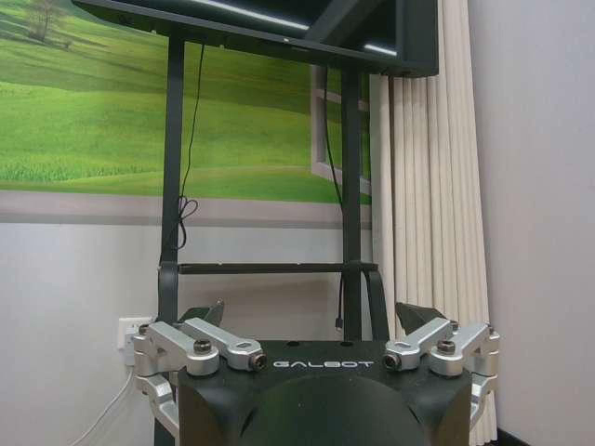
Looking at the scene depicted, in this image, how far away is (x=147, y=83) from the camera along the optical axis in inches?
41.48

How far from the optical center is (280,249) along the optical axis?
1.138m

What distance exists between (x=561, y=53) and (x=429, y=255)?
65.7 centimetres

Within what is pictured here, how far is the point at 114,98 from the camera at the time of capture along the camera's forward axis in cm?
102.5

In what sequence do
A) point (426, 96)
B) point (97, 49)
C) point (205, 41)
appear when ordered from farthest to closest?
point (426, 96) → point (97, 49) → point (205, 41)

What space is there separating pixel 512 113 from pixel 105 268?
4.227 ft

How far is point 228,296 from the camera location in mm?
1083

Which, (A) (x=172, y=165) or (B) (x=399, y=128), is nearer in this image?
(A) (x=172, y=165)

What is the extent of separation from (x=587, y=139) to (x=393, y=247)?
0.563m

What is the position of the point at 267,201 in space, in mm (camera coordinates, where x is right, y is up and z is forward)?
(-77, 79, 1134)

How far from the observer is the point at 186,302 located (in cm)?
104.7

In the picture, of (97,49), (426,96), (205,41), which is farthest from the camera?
(426,96)

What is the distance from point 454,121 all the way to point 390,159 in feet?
0.859

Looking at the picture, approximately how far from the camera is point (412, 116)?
3.765 ft

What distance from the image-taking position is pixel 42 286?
0.947 metres

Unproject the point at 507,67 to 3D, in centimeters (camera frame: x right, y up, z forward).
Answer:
(67.9, 50.3, 113.3)

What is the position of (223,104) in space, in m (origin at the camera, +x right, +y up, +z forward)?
(-0.210, 0.375, 1.113)

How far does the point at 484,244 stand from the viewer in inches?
47.59

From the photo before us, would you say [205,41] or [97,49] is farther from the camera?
[97,49]

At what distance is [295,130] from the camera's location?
1174 mm

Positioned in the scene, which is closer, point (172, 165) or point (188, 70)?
point (172, 165)

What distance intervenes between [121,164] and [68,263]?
302mm

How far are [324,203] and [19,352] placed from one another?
934 millimetres
